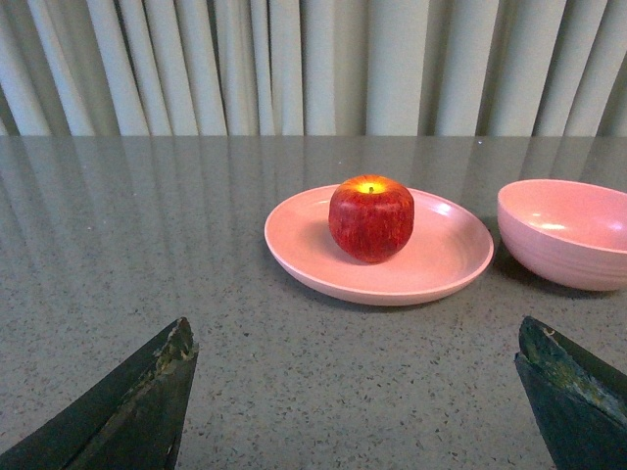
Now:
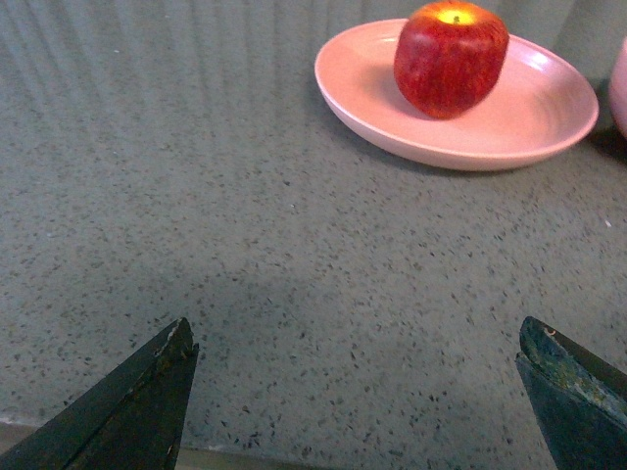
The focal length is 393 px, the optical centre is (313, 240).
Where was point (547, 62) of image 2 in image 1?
[450, 209]
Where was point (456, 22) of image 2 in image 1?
[371, 191]
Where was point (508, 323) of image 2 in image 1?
[453, 442]
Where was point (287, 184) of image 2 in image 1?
[246, 335]
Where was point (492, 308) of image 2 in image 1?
[437, 430]
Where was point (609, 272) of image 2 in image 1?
hidden
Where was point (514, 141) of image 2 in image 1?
[436, 275]
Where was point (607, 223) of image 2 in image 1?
hidden
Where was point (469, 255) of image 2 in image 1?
[411, 381]
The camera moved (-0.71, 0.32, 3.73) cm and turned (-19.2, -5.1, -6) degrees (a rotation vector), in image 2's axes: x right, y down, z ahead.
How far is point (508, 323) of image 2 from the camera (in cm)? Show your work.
Same point in image 1: (453, 442)
Lens distortion: small
With the camera's turn undone = (453, 442) rotated by (19.2, 5.1, 6) degrees = (462, 313)
Shift in x = 462 - 508 = -46 px
Pixels from centre = 462 - 313 = 149 px
Depth = (focal length * move right - pixels from centre * move ahead) / shift = (393 * (-0.71) - 149 * 3.73) / (-46) = (-279.03 - 555.77) / (-46) = -834.8 / (-46) = 18.1 cm
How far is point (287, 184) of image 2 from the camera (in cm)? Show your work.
Same point in image 1: (246, 335)
Lens distortion: small
With the camera's turn undone = (246, 335) rotated by (19.2, 5.1, 6) degrees = (280, 196)
Shift in y = 196 - 184 = 12 px
Pixels from centre = 196 - 240 = -44 px
Depth = (focal length * move down - pixels from centre * move ahead) / shift = (393 * 0.32 - (-44) * 3.73) / 12 = (125.76 - (-164.12)) / 12 = 289.88 / 12 = 24.2 cm
